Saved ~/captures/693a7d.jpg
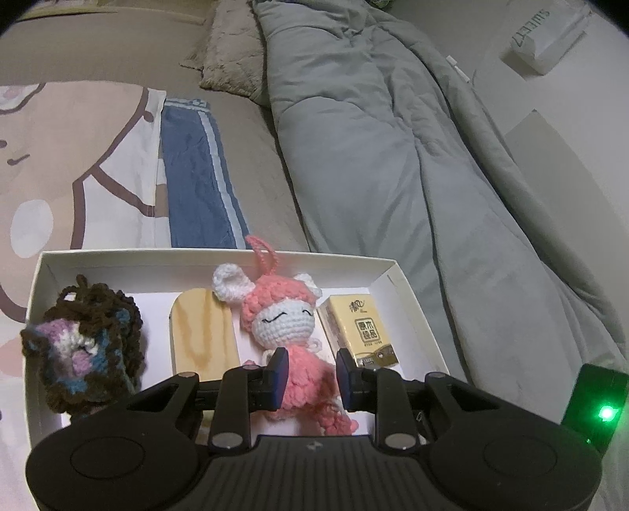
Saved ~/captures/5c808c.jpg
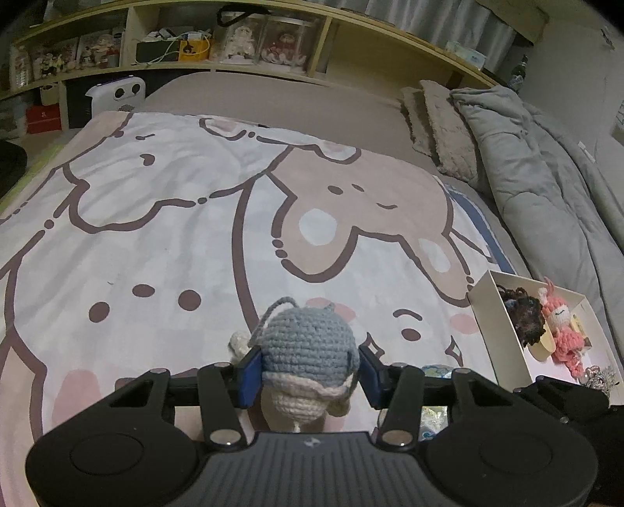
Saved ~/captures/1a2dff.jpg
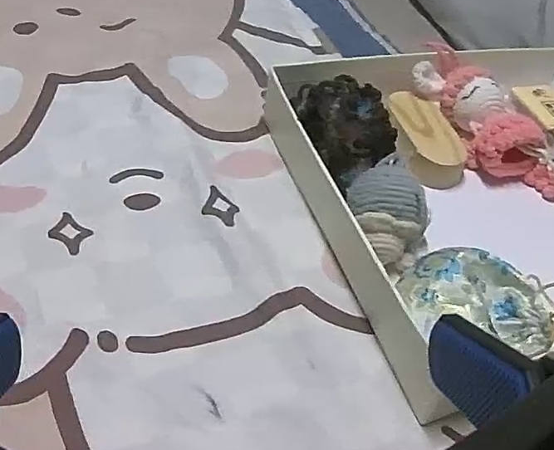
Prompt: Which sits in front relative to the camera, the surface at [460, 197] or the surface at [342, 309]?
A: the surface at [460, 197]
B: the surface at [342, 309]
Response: B

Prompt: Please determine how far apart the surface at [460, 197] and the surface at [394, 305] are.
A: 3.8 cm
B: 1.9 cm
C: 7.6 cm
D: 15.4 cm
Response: D

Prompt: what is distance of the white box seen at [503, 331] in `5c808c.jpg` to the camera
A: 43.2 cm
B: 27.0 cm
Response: B

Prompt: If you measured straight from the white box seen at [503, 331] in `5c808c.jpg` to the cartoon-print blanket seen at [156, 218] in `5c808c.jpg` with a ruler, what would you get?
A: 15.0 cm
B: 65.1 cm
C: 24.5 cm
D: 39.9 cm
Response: D

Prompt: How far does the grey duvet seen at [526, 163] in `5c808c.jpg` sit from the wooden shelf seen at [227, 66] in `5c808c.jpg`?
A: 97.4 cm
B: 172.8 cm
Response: A

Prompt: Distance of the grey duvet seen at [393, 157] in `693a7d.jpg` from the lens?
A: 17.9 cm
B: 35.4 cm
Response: B

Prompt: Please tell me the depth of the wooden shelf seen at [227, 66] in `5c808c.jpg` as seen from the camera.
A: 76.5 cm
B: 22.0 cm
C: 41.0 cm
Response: A

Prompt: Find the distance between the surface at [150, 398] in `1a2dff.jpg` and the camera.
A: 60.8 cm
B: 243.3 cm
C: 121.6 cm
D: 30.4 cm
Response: D

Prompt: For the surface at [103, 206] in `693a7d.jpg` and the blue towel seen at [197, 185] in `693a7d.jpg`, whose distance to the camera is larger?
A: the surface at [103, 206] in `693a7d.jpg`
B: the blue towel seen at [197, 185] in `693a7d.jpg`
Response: B

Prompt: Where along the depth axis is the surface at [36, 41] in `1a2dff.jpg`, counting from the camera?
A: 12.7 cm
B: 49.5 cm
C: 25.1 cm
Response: B

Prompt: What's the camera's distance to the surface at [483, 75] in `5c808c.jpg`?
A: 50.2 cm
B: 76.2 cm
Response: B

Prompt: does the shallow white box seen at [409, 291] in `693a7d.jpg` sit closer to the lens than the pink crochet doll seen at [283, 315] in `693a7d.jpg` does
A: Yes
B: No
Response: B

